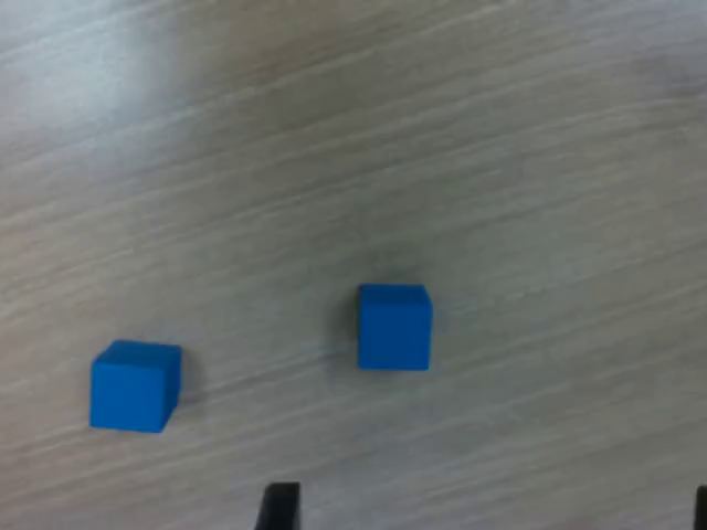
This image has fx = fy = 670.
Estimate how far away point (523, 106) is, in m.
0.245
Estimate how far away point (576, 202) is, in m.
0.254
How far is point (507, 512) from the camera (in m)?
0.285
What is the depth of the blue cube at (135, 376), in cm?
25.1
